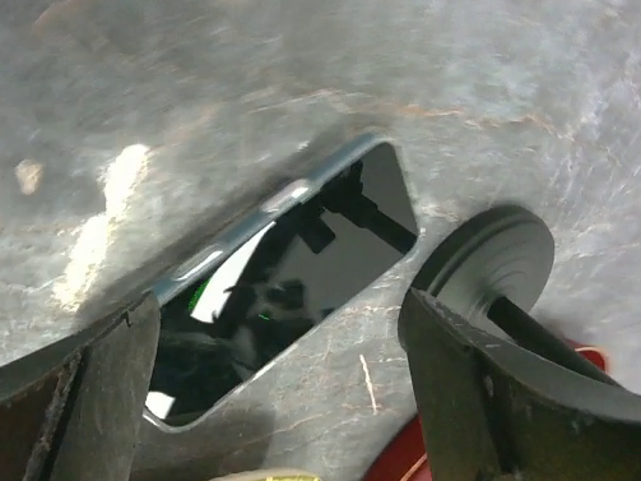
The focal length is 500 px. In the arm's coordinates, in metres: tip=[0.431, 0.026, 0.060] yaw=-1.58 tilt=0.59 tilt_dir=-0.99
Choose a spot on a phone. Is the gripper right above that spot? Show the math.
Phone: at (279, 282)
Where the gripper would land: (212, 223)
Gap right in the image ≈ 0.025 m
Gap up in the image ≈ -0.033 m
Image right, in the arm's axes = (cos(yaw), sin(yaw)) = (cos(-1.58), sin(-1.58)) = (-0.009, -1.000)
Image up, in the arm's axes = (-sin(yaw), cos(yaw)) = (1.000, -0.009)
Move = gap right × image right + gap up × image up = 0.025 × (-0.009, -1.000) + (-0.033) × (1.000, -0.009) = (-0.033, -0.025) m
Target = tip + move = (0.431, 0.026) + (-0.033, -0.025) = (0.398, 0.001) m
Distance to move = √((-0.033)² + (-0.025)²) = 0.041 m
Lined up (within 0.02 m)? 0.041 ≥ 0.02, so no
